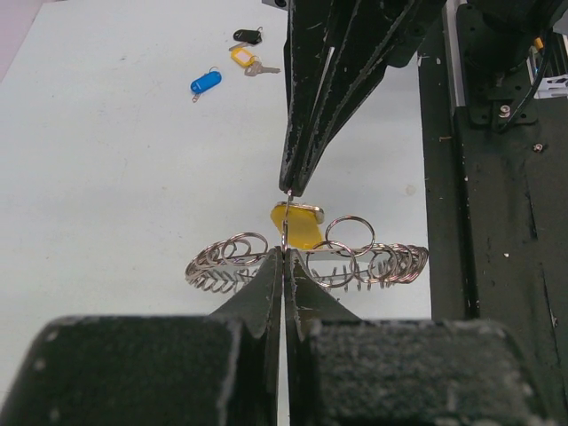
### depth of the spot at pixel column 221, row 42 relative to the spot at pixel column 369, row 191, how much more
14.5 centimeters

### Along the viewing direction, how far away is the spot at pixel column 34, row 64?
61.4 centimeters

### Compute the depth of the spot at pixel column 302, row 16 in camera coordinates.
12.8 centimeters

